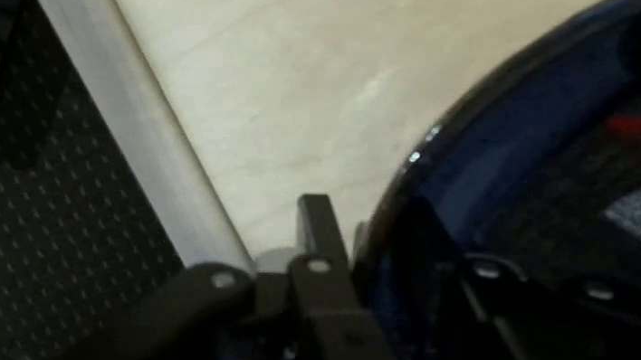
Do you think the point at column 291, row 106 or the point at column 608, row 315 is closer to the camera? The point at column 608, row 315, by the look of it.
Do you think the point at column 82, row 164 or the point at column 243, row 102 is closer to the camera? The point at column 243, row 102, by the look of it.
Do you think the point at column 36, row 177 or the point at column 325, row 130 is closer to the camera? The point at column 325, row 130, by the look of it.
